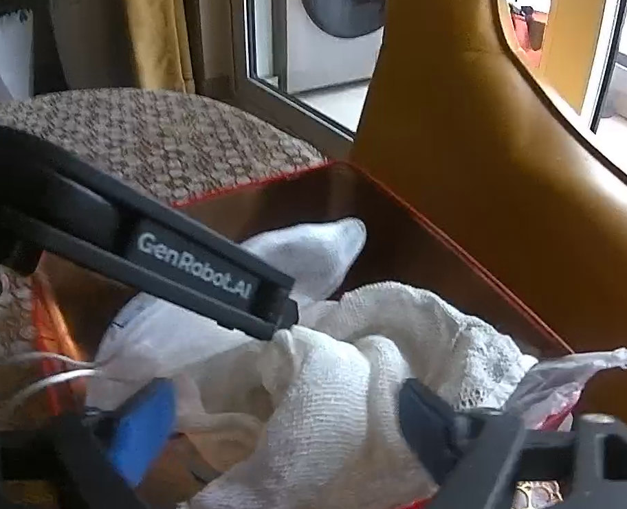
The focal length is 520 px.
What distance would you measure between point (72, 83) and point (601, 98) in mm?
1613

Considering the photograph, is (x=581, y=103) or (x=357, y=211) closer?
(x=357, y=211)

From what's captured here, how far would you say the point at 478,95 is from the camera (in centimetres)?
53.3

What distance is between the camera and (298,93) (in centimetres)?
174.4

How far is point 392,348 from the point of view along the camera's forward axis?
6.78 inches

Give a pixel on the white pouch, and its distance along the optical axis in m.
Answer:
(320, 247), 0.215 m

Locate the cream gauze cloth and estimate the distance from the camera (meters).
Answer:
(340,418), 0.147 meters

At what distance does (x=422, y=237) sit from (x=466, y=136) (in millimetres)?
354

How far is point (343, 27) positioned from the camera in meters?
1.67

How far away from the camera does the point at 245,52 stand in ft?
4.85

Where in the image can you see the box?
(437, 227)

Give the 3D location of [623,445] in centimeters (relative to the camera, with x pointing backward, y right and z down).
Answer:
(-8.2, 6.1, 3.7)

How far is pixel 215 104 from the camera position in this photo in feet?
1.58

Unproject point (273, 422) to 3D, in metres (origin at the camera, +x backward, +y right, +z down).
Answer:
(-0.147, -0.012, 0.050)

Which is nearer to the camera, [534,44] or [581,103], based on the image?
[581,103]

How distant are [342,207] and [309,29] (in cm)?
151.5

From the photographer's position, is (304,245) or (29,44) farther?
(29,44)

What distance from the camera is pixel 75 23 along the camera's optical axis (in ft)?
4.65

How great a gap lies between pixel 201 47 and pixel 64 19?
0.50 m

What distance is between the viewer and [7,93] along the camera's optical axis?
4.782 ft
